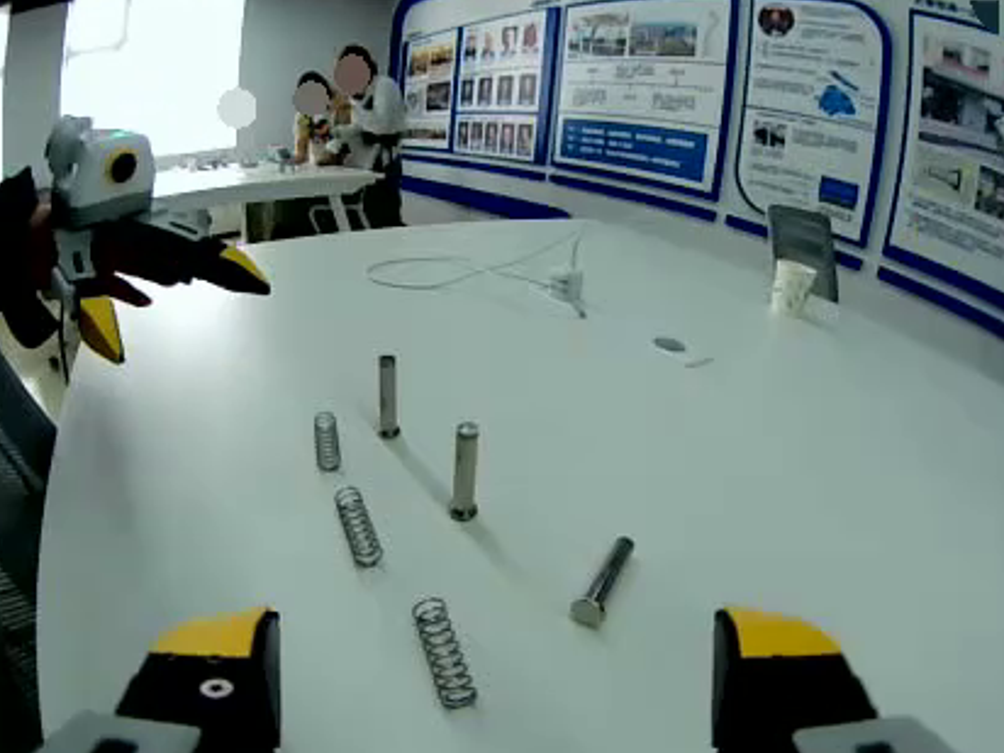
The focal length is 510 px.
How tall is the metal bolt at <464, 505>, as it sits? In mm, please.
~56 mm.
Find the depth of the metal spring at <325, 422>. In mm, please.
~334 mm.
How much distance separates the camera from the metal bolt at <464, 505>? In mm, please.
~280 mm.
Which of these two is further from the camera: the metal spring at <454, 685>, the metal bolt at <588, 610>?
The metal bolt.
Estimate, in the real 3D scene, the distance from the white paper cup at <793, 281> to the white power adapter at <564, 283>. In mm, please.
~385 mm.
